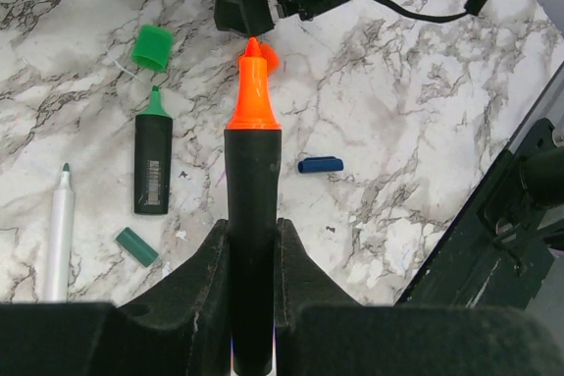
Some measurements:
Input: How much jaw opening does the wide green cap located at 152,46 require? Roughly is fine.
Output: 26 mm
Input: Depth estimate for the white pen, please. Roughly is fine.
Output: 268 mm
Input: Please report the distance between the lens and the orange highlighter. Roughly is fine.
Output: 116 mm
